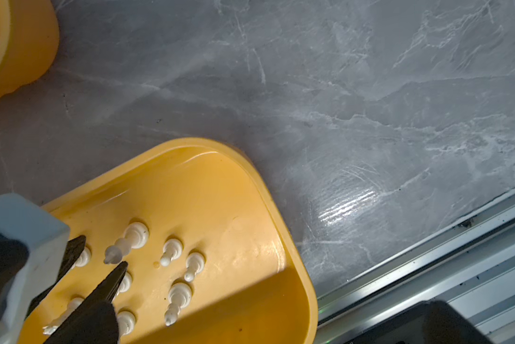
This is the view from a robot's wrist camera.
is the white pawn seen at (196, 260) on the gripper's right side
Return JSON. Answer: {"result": false}
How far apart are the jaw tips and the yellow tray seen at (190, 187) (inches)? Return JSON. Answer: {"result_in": 7.0}
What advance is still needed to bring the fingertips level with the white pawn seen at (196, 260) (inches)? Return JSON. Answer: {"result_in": 5.1}
